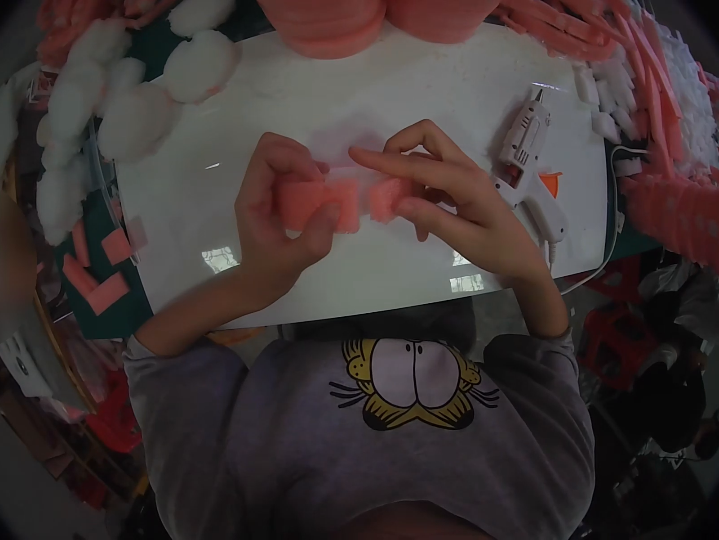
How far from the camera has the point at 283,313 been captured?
280mm

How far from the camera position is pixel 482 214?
5.99 inches

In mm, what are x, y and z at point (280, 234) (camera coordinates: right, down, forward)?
(-49, -22, 168)

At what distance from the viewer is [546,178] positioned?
224 mm

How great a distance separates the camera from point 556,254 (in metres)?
0.27

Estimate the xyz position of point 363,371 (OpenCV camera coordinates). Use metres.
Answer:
(0.005, 0.102, 0.268)

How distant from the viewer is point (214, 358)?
27.9cm

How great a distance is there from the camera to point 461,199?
0.499 ft

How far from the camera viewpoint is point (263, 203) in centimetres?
15.5

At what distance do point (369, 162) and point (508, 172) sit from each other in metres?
0.15

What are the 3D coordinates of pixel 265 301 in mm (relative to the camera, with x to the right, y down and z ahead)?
(-72, 24, 204)

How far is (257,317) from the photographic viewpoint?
0.904 ft

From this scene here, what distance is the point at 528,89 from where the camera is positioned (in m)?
0.21

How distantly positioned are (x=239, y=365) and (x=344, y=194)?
0.26 meters
